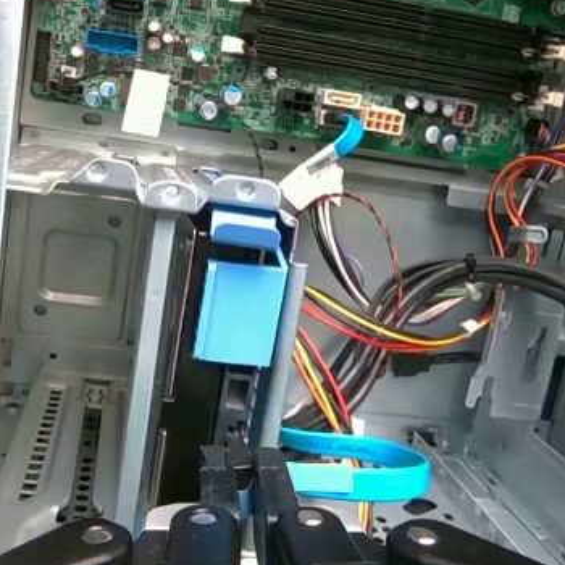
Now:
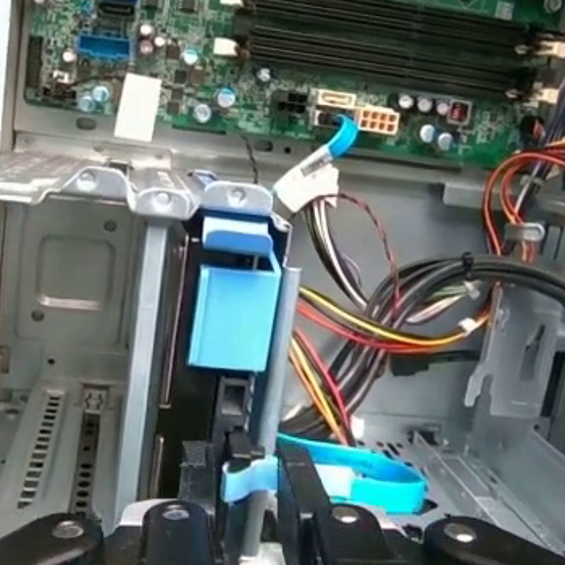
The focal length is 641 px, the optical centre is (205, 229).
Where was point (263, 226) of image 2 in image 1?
[272, 221]
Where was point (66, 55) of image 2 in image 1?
[74, 50]
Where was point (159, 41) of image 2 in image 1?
[166, 37]
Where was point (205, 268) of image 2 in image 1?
[212, 262]
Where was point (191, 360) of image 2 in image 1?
[196, 354]
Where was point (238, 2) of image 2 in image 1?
[246, 0]
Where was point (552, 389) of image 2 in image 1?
[553, 392]
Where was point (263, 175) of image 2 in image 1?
[269, 173]
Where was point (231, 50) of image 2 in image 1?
[239, 48]
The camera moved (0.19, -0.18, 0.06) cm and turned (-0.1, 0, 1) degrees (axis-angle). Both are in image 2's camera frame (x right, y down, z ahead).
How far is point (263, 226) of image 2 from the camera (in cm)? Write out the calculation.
In image 1: (272, 221)
Lens distortion: small
Without the rotation = (272, 221) rotated by (0.1, 0, -1) degrees = (272, 219)
Parallax in x = 272 − 263 = 9 px, too small to triangulate
Depth ≈ 15.9 cm
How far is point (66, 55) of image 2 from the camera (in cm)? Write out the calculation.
In image 1: (74, 50)
Lens distortion: small
Without the rotation = (74, 50) rotated by (0.1, 0, -1) degrees = (71, 51)
Parallax in x = 71 − 66 = 5 px, too small to triangulate
Depth ≈ 27.3 cm
